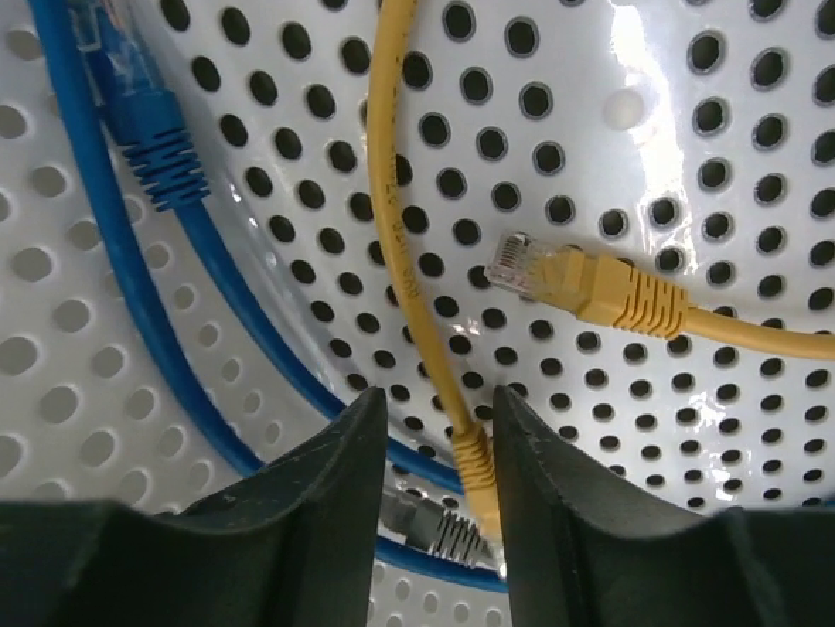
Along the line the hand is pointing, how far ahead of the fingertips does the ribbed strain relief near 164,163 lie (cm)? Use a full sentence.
The axial distance from the jaws to the ribbed strain relief near 164,163 is 1.6 cm.
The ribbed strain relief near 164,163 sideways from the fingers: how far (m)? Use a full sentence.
The left-right offset of the ribbed strain relief near 164,163 with respect to the end effector is 0.054 m to the left.
